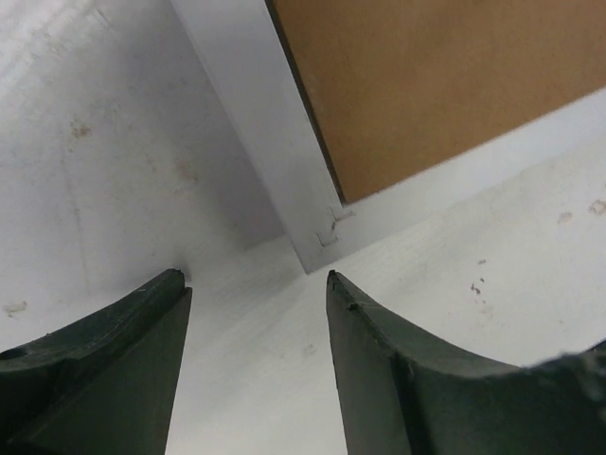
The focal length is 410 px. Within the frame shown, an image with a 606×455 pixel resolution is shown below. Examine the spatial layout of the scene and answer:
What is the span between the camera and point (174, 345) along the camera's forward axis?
12.5cm

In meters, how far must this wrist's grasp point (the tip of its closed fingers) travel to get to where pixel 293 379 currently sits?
0.073

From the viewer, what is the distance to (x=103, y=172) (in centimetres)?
12.0

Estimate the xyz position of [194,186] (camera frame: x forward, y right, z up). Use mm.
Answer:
(131, -35, 13)

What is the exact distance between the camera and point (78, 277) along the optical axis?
13.6 cm

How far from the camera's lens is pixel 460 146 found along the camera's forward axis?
0.387ft

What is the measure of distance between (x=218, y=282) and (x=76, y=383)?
9.2cm

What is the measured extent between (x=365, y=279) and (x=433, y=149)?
0.240 ft

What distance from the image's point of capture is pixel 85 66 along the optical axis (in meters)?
0.105

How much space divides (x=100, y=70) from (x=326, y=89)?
6.1 centimetres

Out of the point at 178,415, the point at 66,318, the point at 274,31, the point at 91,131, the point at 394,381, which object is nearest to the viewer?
the point at 394,381

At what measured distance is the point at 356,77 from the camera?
9.9 cm

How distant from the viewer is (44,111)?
10.7 centimetres

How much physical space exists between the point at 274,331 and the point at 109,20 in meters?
0.128

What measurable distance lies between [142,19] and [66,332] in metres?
0.079

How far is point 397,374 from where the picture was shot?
65mm

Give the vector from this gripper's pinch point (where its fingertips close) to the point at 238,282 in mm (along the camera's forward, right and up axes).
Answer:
(8, -7, -2)

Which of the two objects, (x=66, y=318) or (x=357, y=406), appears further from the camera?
(x=66, y=318)

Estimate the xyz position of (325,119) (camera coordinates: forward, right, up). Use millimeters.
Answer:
(102, 5, 26)

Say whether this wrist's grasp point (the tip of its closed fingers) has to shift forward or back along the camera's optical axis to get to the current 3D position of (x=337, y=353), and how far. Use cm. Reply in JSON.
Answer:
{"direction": "back", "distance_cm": 2.5}

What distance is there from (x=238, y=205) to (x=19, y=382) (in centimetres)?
9.6

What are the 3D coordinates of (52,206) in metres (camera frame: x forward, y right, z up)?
(0.121, -0.078, 0.007)

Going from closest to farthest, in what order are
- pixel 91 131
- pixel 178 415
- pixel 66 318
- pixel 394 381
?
pixel 394 381 → pixel 91 131 → pixel 66 318 → pixel 178 415

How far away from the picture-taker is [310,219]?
116mm

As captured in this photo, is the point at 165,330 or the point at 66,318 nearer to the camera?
the point at 165,330

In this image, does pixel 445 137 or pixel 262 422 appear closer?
pixel 445 137

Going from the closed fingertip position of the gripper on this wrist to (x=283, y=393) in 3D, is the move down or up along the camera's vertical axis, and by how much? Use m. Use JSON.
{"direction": "down", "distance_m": 0.063}
